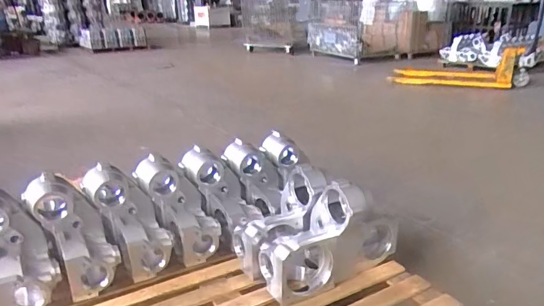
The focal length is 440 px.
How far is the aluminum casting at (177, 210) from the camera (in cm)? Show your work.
Edges: (147, 156), (209, 258)
Physical span ≈ 40.6 cm
Apparent span = √((209 − 147)² + (258 − 156)²) = 119 px
Depth = focal length × physical span ÷ apparent span = 440 × 40.6 ÷ 119 = 150.1 cm
